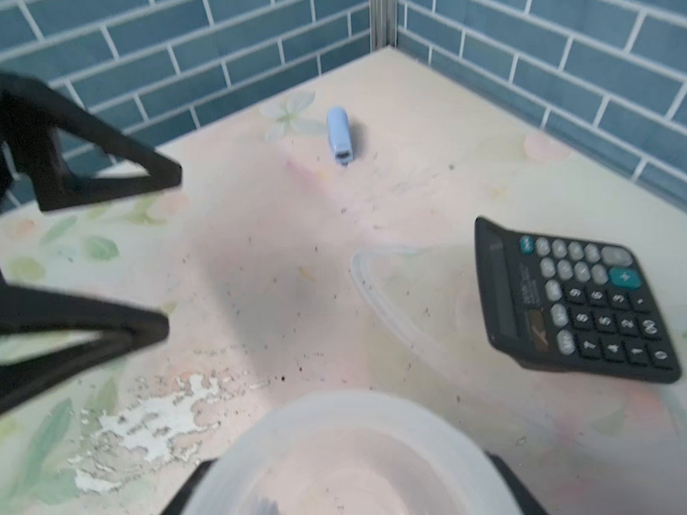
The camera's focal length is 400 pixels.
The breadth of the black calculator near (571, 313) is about 15 centimeters.
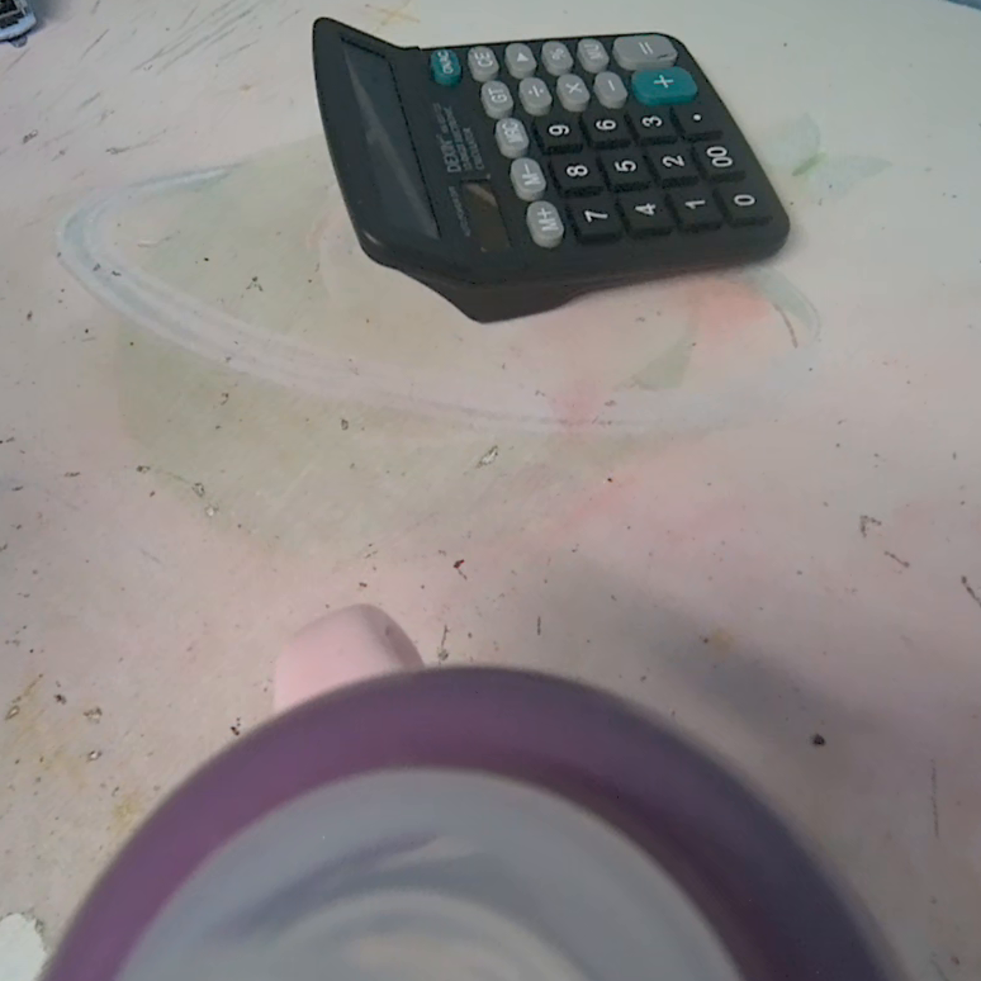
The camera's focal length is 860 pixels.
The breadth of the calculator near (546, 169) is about 15 centimeters.
